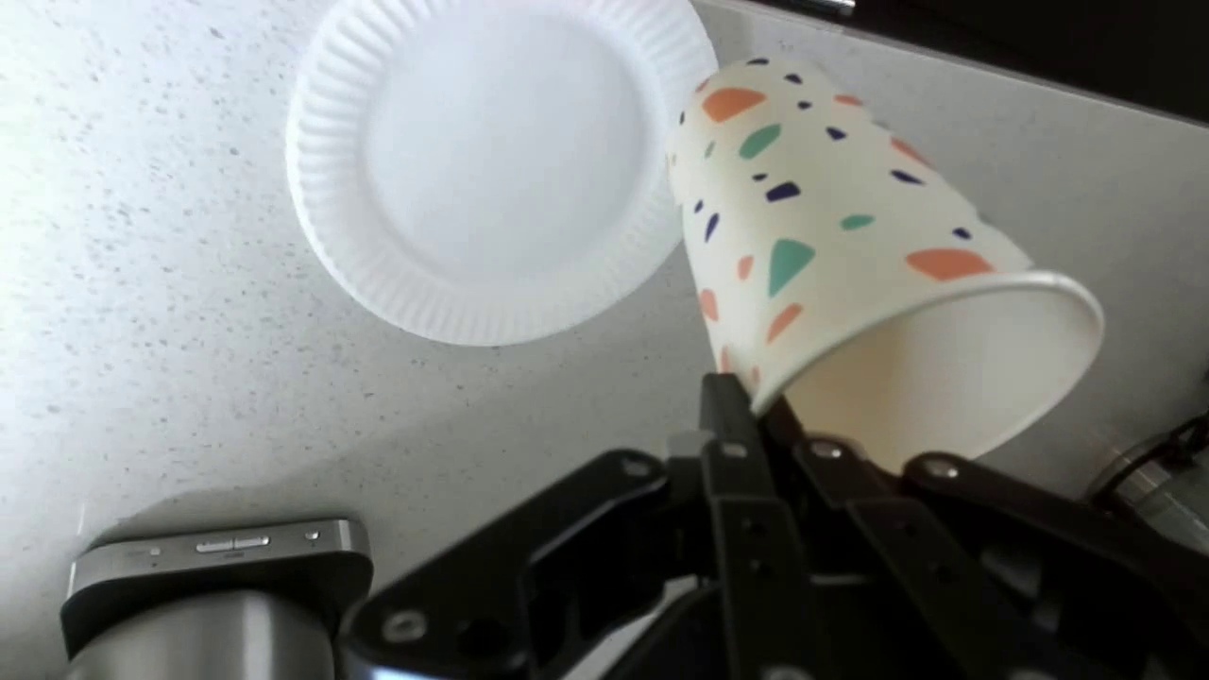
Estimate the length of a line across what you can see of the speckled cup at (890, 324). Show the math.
Real size ≈ 13.0 cm
Edges: (669, 141), (1020, 432)
Size in pixels = √((1020 − 669)² + (432 − 141)²) = 456 px
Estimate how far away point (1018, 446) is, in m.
0.906
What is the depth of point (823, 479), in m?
0.117
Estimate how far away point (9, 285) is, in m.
0.303
